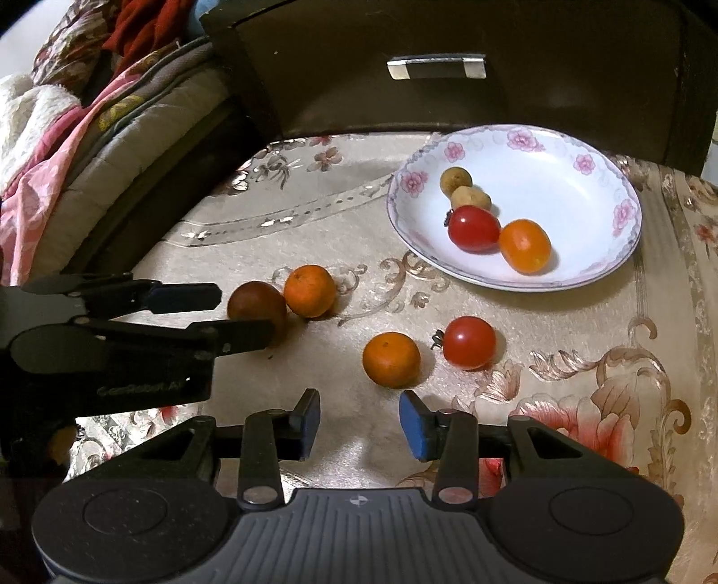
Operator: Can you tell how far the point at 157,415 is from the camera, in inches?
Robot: 8.5 in
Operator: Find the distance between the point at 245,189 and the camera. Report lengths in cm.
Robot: 35.0 cm
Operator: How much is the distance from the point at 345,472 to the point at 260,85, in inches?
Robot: 16.4 in
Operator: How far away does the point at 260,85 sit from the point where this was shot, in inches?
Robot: 12.7 in
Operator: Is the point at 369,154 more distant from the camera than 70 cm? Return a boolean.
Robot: false
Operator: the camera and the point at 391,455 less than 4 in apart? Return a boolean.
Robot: false
